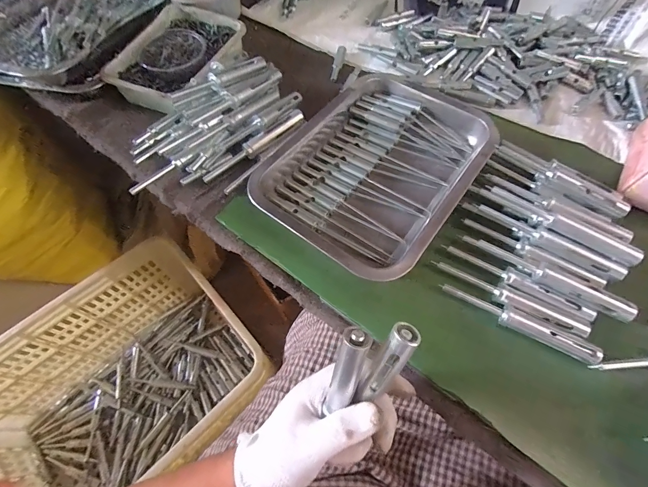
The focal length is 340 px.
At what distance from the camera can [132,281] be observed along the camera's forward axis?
73.4 centimetres

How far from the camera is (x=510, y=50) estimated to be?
461mm

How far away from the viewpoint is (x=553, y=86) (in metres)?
0.451

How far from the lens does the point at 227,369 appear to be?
0.843m

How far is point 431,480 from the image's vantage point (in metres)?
0.380

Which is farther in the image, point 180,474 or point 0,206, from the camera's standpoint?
point 0,206

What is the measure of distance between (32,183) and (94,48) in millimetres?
464

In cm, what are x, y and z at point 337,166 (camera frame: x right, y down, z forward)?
(1.6, -8.9, 38.5)

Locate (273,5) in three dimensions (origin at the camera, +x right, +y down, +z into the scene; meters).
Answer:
(-0.085, -0.401, 0.558)

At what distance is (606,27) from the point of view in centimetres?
50.4

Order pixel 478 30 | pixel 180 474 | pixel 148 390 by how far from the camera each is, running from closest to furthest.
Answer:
1. pixel 180 474
2. pixel 478 30
3. pixel 148 390

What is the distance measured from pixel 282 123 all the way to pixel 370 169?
118mm

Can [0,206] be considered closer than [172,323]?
Yes

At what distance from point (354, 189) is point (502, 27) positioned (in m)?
0.350

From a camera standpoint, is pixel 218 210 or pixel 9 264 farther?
pixel 9 264

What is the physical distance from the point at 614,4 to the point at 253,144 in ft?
1.822

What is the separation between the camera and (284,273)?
0.334 metres

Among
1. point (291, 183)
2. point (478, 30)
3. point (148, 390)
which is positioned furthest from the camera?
point (148, 390)

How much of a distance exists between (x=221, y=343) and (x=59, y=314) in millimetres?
349

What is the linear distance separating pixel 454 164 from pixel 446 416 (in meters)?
0.266

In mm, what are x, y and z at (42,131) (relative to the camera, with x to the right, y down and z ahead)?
(-590, -236, 704)

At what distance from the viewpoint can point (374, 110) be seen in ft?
1.353

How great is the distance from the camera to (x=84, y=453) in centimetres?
78.0
